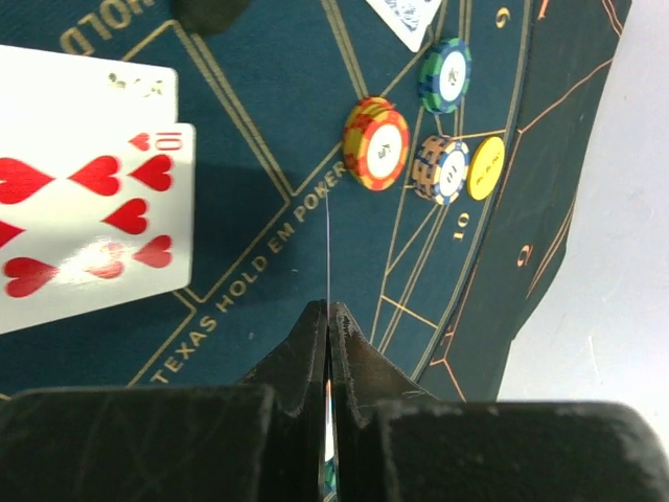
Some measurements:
Seen from the camera, point (208,186) lies at a depth of 6.8in.
The distance between the lens and point (479,355) is 20.0in.
Measured in 3D, the distance from point (479,355) to point (67,343) is 17.5in.
Of point (346,370) and point (433,116), the camera is farther from point (433,116).
Comparing point (592,181) with point (27,64), the nearer to the camera is point (27,64).
Between point (433,116) and point (346,370), the distance is 8.7in.
